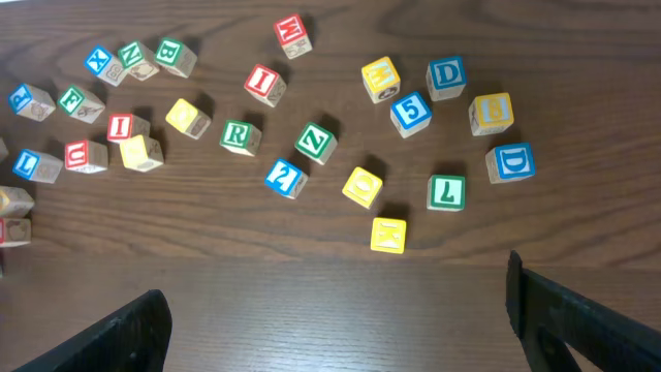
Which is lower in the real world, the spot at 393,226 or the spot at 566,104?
spot at 566,104
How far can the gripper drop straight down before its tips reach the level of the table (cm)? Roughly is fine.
25
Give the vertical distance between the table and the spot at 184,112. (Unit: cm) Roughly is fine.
3
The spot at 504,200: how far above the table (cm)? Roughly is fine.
0
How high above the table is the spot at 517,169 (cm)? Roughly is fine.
3
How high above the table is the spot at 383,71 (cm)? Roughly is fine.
3
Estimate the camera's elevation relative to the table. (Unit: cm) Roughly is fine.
35
